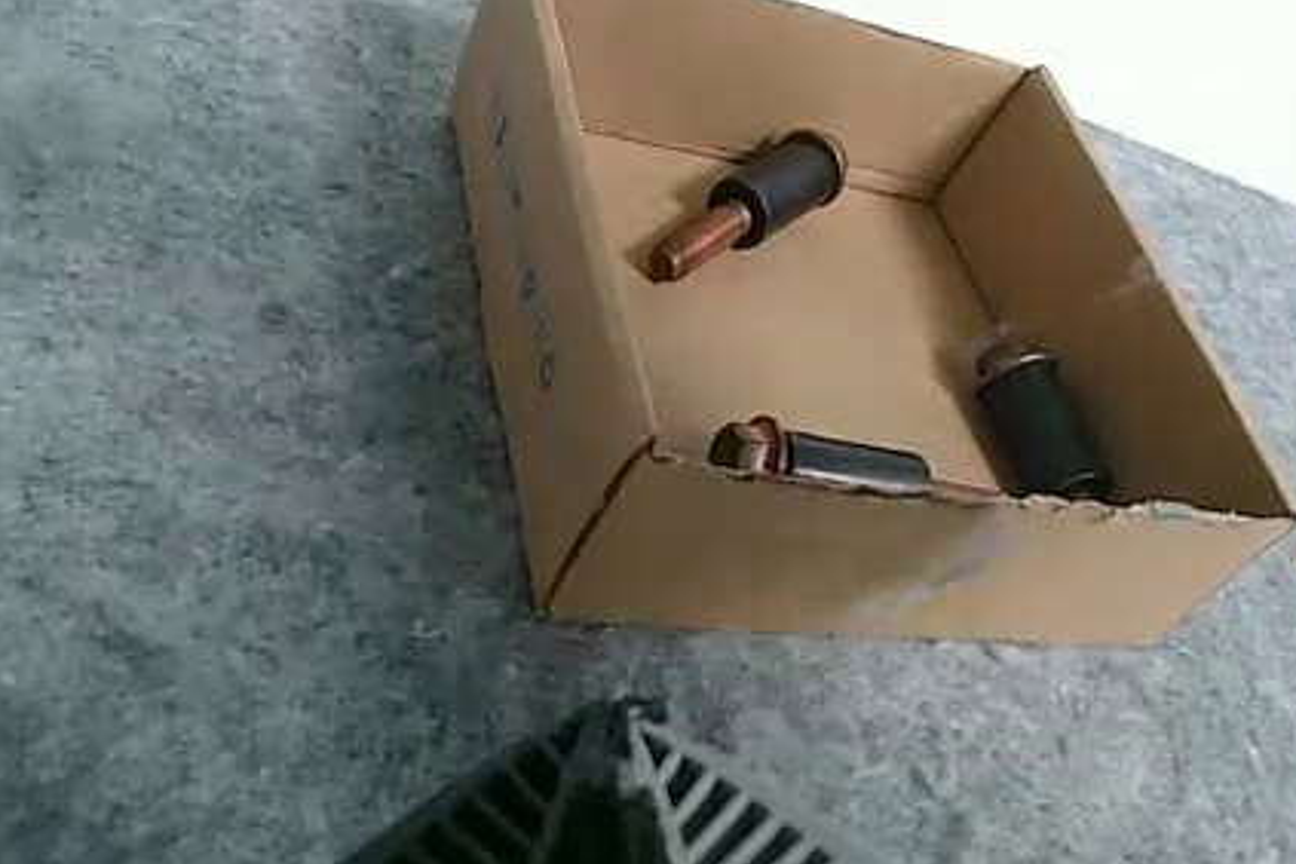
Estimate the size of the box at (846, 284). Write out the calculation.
Real size ≈ 15.8 cm
Opposite edges: (475, 270), (1177, 298)
Apparent size = √((1177 - 475)² + (298 - 270)²) = 703 px
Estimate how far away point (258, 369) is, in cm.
25.8
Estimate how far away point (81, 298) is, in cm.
25.1
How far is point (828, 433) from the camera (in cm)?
31.3
